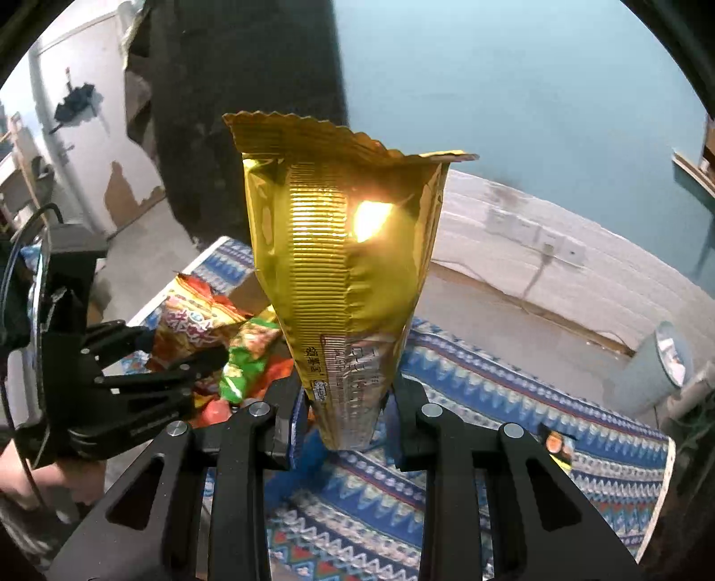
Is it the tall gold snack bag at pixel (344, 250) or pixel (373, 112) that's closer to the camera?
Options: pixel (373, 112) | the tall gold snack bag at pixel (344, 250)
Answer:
the tall gold snack bag at pixel (344, 250)
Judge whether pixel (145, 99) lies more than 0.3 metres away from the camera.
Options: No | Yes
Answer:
Yes
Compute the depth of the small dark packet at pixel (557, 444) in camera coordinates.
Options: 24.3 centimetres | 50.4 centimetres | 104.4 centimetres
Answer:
24.3 centimetres
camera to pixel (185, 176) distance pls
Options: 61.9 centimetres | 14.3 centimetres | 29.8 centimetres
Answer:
61.9 centimetres
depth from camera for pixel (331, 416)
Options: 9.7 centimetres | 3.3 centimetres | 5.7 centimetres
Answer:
9.7 centimetres
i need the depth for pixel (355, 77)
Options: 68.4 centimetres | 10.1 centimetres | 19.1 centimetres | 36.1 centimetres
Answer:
68.4 centimetres
